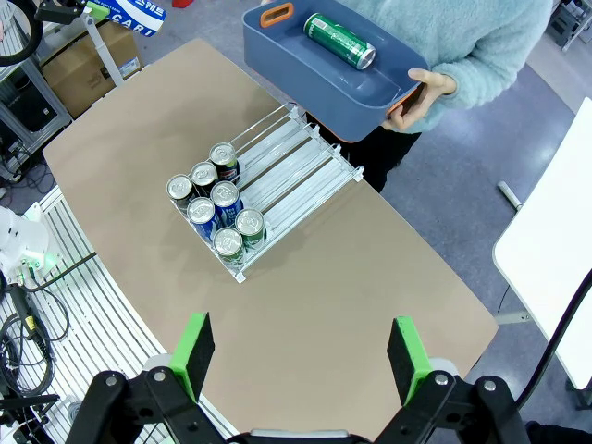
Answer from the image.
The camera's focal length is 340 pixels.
Question: What's the 3D distance point column 213, row 229 to point column 430, row 346? Tell me briefly.
Answer: Around 53.3cm, point to point.

Question: am i right that point column 549, row 325 is further from camera than point column 559, row 394
Answer: nope

Question: depth from camera for point column 430, row 346
Tell me briefly.
Answer: 67.6cm or so.

Question: I want to know how far point column 293, row 140 is from point column 559, row 394. Tell me briefly.
Answer: It's about 225.5cm.

